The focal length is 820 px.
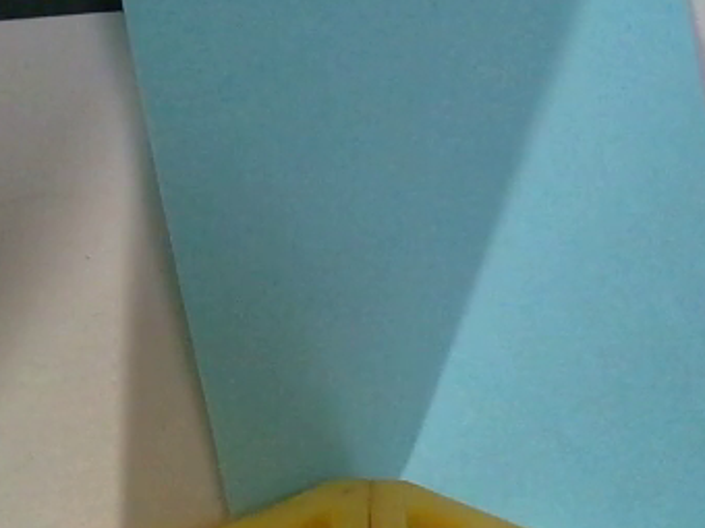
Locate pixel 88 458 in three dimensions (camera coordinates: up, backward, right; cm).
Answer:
(-1.8, -7.6, -2.4)

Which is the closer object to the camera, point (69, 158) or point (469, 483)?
point (69, 158)

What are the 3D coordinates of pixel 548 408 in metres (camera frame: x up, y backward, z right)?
(-0.020, -0.117, 0.028)

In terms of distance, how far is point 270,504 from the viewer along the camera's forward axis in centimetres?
8.9

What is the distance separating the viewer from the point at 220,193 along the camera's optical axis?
0.267 feet

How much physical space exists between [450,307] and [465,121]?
23 mm

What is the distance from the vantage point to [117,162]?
0.074 meters

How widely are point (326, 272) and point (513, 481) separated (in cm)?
4.4

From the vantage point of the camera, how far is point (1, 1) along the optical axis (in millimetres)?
67

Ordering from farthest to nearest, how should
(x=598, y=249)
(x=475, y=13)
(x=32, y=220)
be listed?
(x=598, y=249) > (x=475, y=13) > (x=32, y=220)

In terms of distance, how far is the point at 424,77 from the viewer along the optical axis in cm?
9.7

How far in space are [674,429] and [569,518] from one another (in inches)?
1.16

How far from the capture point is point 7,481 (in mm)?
71

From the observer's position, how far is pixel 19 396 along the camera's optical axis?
7.1 cm

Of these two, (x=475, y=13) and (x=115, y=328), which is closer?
(x=115, y=328)

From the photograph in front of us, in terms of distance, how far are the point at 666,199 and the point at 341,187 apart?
2.62 inches

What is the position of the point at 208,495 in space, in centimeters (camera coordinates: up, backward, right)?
(-2.4, -8.4, -1.5)

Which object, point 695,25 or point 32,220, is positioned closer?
point 32,220

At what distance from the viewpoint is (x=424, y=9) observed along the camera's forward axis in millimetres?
96

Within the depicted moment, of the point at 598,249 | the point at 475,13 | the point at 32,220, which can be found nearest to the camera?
the point at 32,220

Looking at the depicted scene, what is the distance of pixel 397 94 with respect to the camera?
95mm
